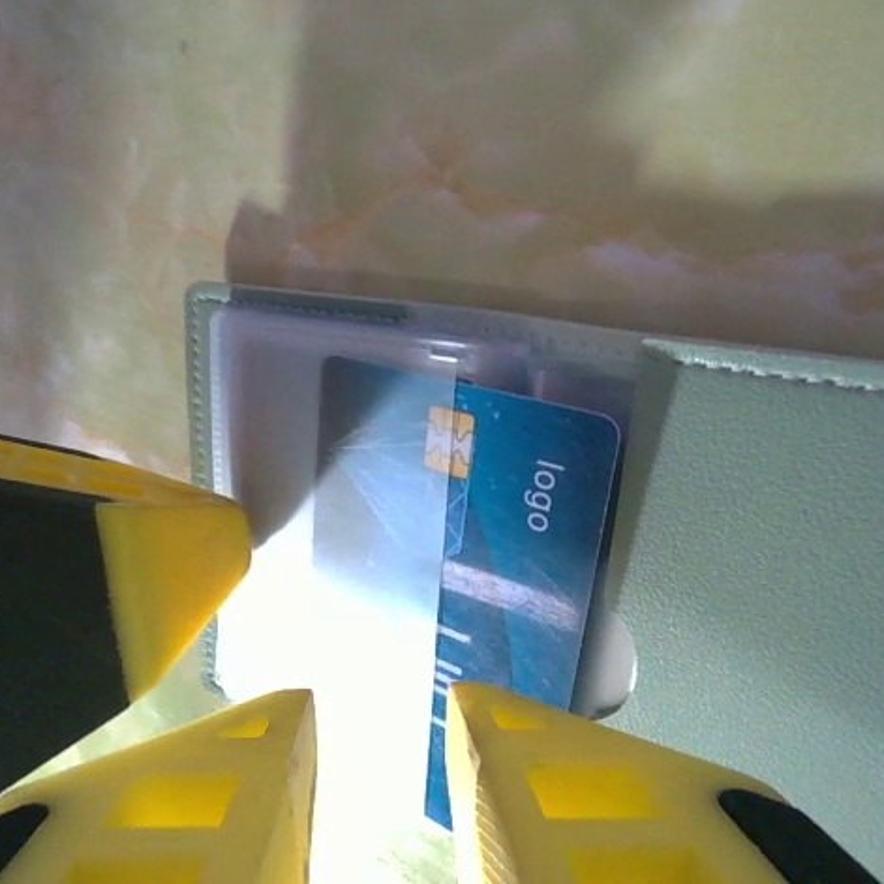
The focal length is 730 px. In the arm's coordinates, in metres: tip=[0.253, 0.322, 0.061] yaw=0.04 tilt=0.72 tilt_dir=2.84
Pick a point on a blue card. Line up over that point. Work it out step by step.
Blue card: at (532, 528)
Going straight down, the gripper lands at: (524, 614)
Error right in the image ~ 0.002 m
Error up in the image ~ 0.015 m
Image right, in the arm's axes = (cos(yaw), sin(yaw)) = (cos(0.04), sin(0.04)) = (0.999, 0.040)
Image up, in the arm's axes = (-sin(yaw), cos(yaw)) = (-0.040, 0.999)
Move = error right * image right + error up * image up = 0.002 * (0.999, 0.040) + 0.015 * (-0.040, 0.999) = (0.001, 0.015) m
Target = tip + move = (0.253, 0.322) + (0.001, 0.015) = (0.254, 0.337) m
Distance to move = sqrt(0.001**2 + 0.015**2) = 0.015 m
Lined up before moving (within 0.02 m)? 0.015 < 0.02, so yes
